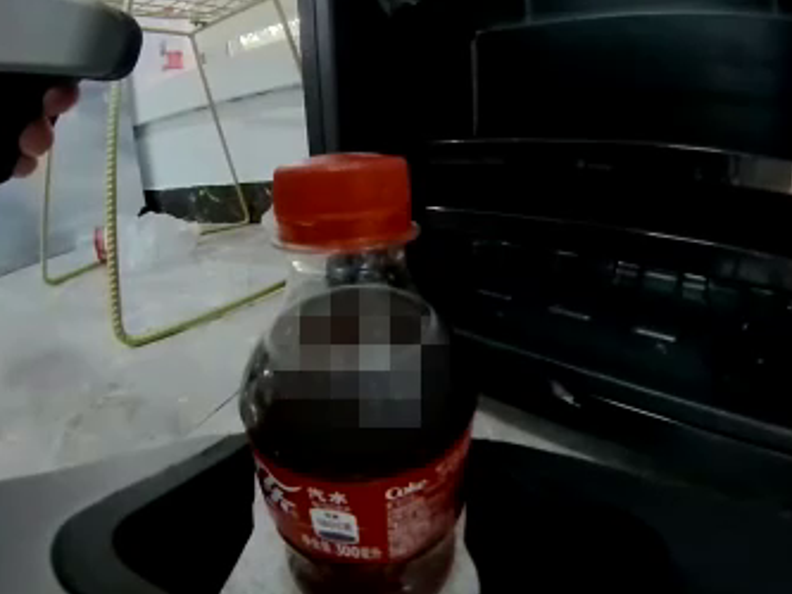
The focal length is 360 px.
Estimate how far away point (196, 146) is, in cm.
83.6
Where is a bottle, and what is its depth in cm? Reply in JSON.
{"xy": [355, 393], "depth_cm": 7.2}
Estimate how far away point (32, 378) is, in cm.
26.2
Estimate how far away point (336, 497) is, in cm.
7.1
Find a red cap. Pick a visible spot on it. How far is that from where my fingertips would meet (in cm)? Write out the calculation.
Where the fingertips would meet: at (334, 435), depth ≈ 10.7 cm
Red cap: at (334, 203), depth ≈ 7.2 cm
Forward = object depth − fingertip depth = 7.2 − 10.7 = -3.5 cm
Right of the fingertips ≈ 0.2 cm
Down from the fingertips ≈ -6.6 cm
Straight-line distance = √(forward² + right² + down²) = √((-3.5)² + 0.2² + (-6.6)²) = 7.5 cm
